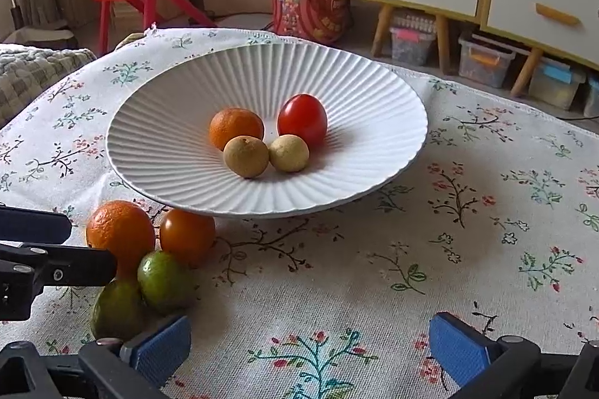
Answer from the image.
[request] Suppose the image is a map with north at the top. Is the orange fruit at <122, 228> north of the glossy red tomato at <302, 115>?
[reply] no
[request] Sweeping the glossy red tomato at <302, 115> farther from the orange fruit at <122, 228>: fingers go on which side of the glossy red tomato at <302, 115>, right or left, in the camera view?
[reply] left
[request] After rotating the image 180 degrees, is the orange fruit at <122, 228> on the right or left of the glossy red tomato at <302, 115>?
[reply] right
